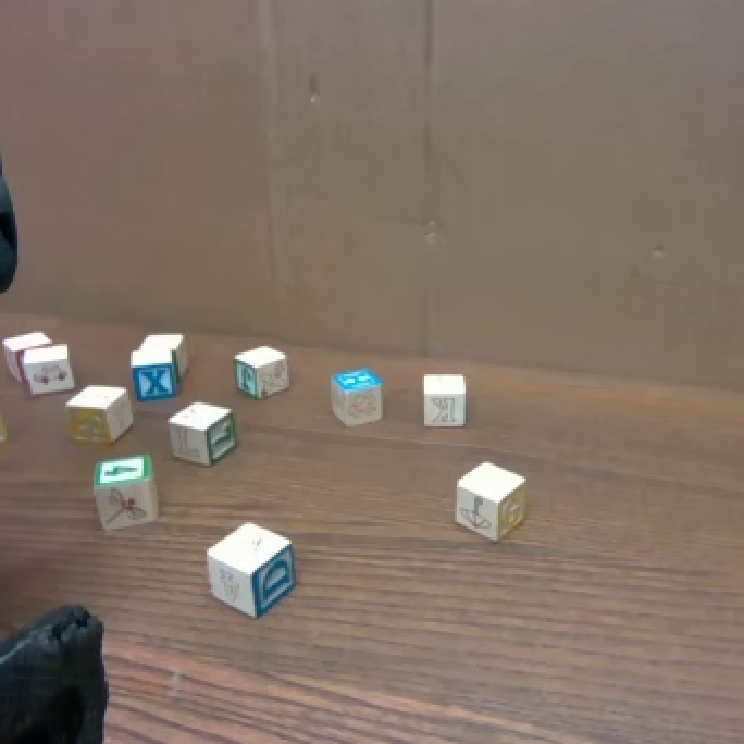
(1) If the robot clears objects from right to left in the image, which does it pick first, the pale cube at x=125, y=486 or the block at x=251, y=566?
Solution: the block
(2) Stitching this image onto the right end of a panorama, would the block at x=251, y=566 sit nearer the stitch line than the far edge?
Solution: yes
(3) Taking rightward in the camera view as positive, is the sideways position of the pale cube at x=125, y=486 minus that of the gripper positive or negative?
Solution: negative
